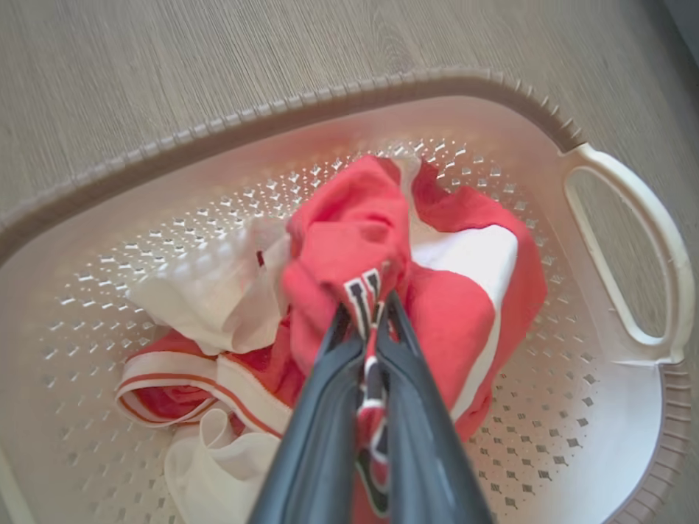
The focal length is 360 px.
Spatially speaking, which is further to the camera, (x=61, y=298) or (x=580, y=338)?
(x=580, y=338)

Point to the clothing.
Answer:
(458, 320)

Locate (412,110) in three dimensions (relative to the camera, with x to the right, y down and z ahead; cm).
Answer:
(3.0, -7.2, 16.7)

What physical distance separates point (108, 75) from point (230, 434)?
0.29 meters

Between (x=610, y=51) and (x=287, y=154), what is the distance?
1.311ft

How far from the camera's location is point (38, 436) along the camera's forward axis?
16.5cm

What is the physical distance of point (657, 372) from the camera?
16.2cm

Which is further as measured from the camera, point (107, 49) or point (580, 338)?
point (107, 49)

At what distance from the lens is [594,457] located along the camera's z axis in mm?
180

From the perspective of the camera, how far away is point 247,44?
313 mm

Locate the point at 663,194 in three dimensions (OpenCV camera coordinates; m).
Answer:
(0.328, -0.070, 0.341)

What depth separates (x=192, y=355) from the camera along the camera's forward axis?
23.9 centimetres

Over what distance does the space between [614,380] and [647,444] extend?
33 mm

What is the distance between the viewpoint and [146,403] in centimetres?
23.3

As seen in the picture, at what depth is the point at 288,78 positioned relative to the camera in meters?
0.31

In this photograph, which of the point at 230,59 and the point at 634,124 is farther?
the point at 634,124

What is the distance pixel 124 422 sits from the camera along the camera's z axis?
0.22 m

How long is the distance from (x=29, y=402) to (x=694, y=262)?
532 mm
